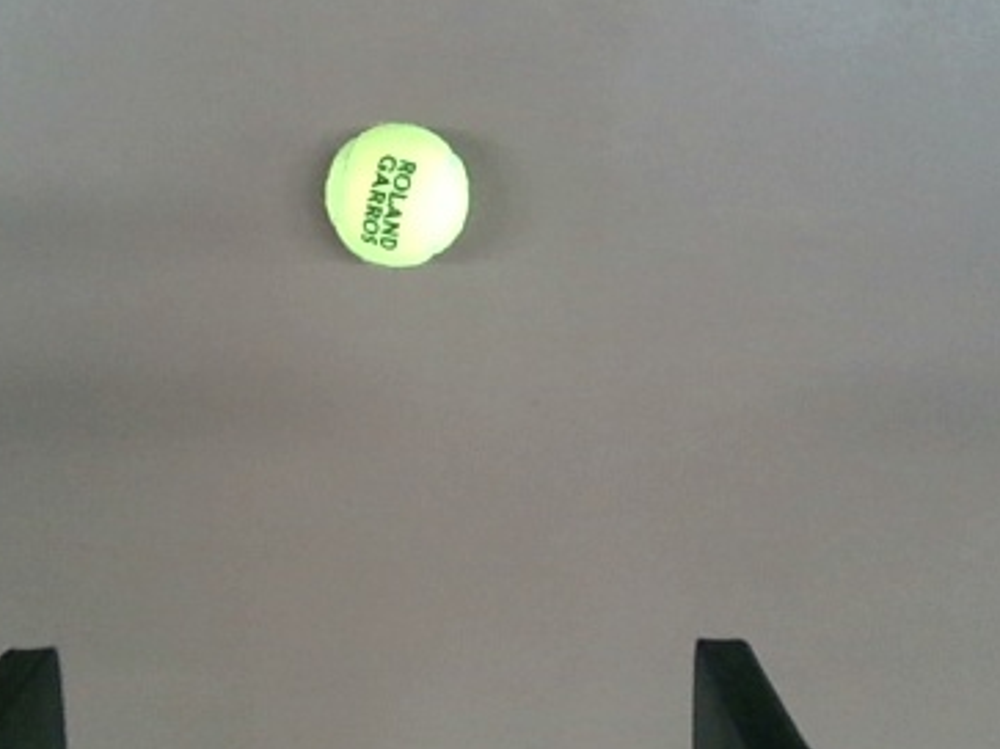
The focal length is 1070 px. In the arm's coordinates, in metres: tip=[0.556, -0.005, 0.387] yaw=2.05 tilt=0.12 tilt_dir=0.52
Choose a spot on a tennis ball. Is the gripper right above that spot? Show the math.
Tennis ball: pixel (398, 183)
Going straight down, the gripper lands at: (426, 245)
Error right in the picture ≈ -0.012 m
Error up in the picture ≈ 0.031 m
Picture right, in the arm's axes = (cos(yaw), sin(yaw)) = (cos(2.05), sin(2.05)) = (-0.461, 0.887)
Picture up, in the arm's axes = (-sin(yaw), cos(yaw)) = (-0.887, -0.461)
Move = error right * picture right + error up * picture up = -0.012 * (-0.461, 0.887) + 0.031 * (-0.887, -0.461) = (-0.022, -0.025) m
New position = tip + move = (0.556, -0.005) + (-0.022, -0.025) = (0.534, -0.030) m
Distance to move = sqrt((-0.022)^2 + (-0.025)^2) = 0.033 m
Lined up (within 0.02 m)? 0.033 >= 0.02, so no
